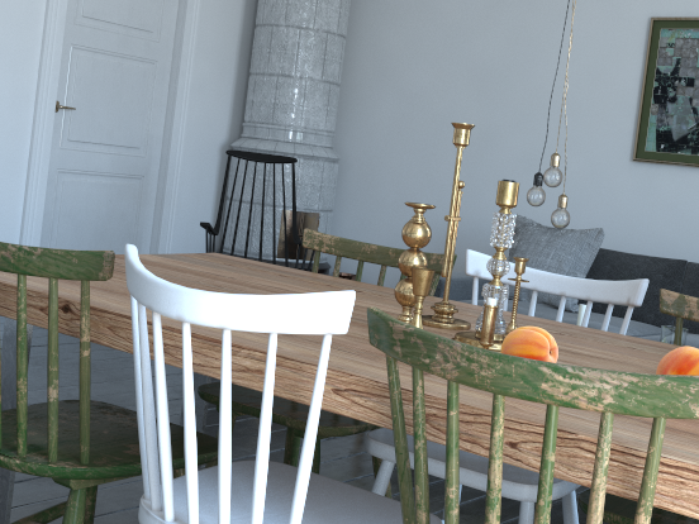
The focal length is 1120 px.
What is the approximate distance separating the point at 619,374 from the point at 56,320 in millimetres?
990

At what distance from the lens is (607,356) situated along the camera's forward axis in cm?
212

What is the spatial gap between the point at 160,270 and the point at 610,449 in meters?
1.47

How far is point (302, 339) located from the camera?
6.09ft

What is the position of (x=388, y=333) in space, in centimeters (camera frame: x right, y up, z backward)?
(5, -9, -148)

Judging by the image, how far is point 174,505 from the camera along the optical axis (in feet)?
5.64

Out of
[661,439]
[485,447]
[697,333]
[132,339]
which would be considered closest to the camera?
[661,439]

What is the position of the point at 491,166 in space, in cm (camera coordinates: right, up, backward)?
(87, 59, -682)

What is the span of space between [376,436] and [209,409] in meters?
2.03

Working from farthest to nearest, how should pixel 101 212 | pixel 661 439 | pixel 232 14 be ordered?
pixel 232 14 → pixel 101 212 → pixel 661 439

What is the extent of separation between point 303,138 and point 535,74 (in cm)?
151

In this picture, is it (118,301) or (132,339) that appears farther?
(118,301)

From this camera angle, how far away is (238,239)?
7.13 metres

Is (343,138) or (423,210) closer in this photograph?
(423,210)

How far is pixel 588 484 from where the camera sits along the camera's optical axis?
54.7 inches

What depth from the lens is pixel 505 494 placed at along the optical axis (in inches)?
86.3

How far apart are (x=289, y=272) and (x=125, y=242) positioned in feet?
13.8

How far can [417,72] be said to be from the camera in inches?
281

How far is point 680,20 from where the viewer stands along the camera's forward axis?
6.11 meters

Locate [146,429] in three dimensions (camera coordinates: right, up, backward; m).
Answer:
(-0.31, -0.26, -1.74)

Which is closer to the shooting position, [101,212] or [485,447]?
[485,447]

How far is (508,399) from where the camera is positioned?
1.57m

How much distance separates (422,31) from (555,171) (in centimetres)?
310
